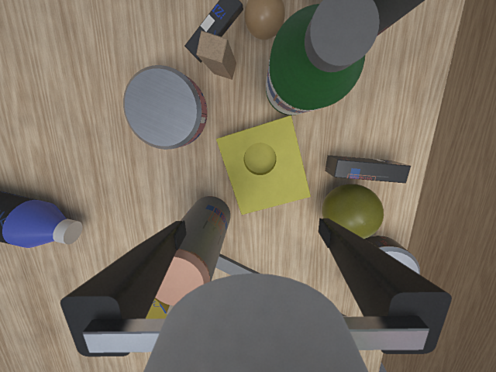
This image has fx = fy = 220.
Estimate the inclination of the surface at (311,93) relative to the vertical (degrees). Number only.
30
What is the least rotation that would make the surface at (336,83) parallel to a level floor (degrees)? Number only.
60
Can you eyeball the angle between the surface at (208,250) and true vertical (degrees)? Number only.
0
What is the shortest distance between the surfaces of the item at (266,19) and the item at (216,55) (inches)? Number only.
1
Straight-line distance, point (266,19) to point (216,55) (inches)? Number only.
3
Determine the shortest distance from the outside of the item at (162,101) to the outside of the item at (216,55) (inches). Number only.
1
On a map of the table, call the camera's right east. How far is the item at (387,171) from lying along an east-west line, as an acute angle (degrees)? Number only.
4
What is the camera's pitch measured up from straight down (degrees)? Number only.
16
